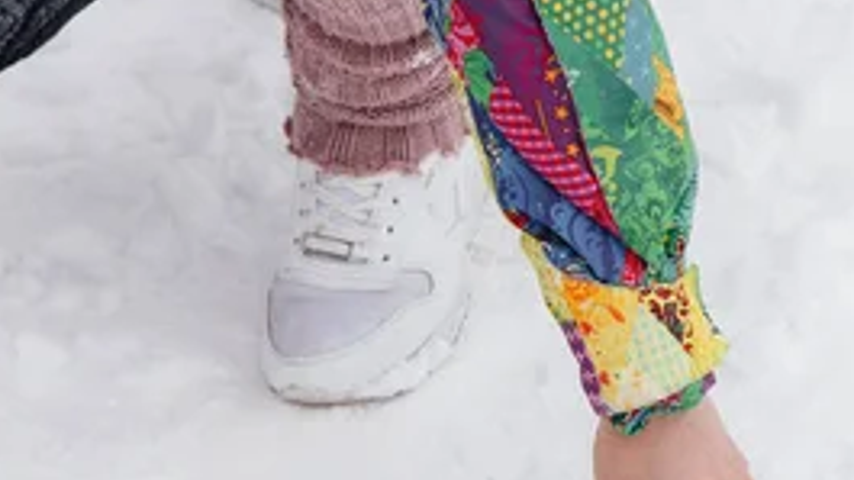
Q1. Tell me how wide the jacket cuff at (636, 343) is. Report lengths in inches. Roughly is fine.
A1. 4

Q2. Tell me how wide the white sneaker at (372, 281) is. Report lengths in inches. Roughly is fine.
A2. 4

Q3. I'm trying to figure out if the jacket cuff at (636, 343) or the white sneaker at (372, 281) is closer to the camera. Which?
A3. jacket cuff

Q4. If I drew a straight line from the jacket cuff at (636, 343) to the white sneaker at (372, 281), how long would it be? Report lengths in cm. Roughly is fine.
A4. 31

